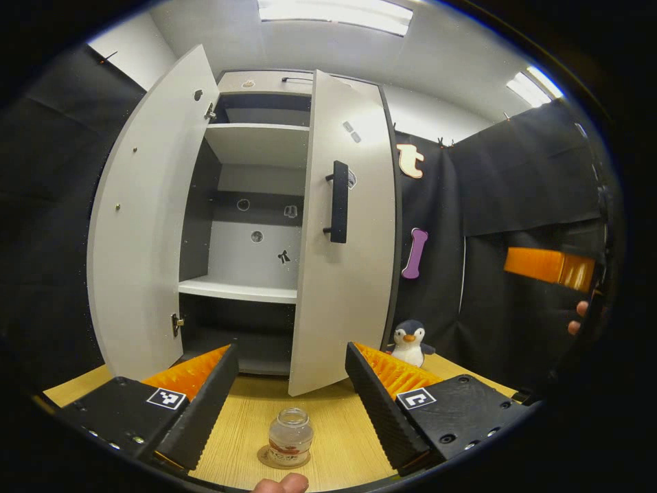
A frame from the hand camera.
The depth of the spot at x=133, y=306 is 0.207 m.
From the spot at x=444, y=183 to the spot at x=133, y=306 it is 1.405 m.
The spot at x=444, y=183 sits 1.113 m from the camera.
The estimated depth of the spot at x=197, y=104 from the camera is 0.304 m.
